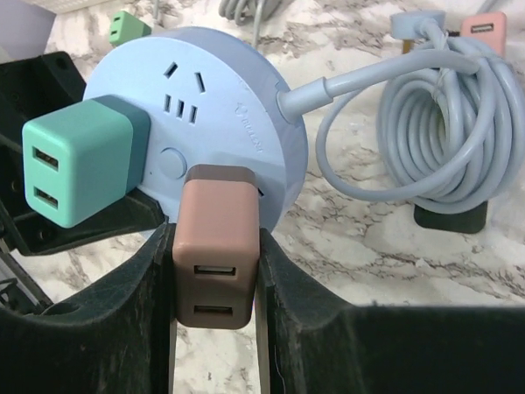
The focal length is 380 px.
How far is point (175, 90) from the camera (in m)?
0.155
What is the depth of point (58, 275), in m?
0.611
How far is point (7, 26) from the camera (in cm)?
69.5
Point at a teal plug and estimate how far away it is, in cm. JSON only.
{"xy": [85, 142], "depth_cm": 13.8}
